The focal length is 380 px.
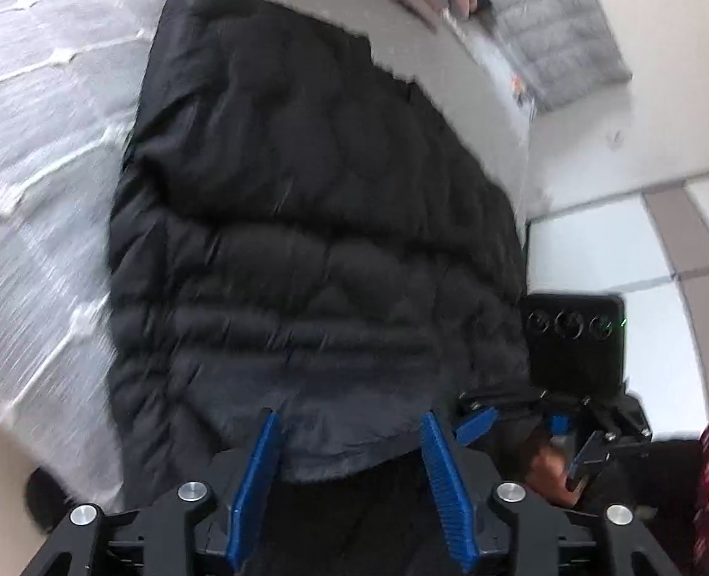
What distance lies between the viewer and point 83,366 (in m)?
0.140

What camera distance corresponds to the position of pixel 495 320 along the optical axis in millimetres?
428

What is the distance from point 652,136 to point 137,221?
232.6cm

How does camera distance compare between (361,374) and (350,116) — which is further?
(350,116)

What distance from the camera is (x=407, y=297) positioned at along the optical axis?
303 mm

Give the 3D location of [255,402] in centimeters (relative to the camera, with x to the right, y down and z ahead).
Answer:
(-4.7, 5.4, 17.0)

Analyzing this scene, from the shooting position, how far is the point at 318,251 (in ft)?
0.791

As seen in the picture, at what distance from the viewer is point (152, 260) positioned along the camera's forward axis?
0.162 metres

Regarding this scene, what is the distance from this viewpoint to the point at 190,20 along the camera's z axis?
0.189 metres

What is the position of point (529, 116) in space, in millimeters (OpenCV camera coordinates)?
(775, -781, 1452)

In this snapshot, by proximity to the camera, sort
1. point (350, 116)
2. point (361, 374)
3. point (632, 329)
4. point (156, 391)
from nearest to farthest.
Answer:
1. point (156, 391)
2. point (361, 374)
3. point (350, 116)
4. point (632, 329)

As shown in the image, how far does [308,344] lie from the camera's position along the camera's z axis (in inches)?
8.31

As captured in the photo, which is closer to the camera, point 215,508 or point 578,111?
point 215,508

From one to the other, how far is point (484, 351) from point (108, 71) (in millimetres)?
420

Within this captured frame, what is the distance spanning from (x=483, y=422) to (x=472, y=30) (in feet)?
4.928

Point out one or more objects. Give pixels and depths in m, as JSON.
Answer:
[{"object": "grey mat", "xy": [561, 48], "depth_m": 1.337}, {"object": "black quilted puffer jacket", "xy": [301, 215], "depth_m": 0.232}]

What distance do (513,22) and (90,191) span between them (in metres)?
1.870

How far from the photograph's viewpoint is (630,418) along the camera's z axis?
7.88 inches
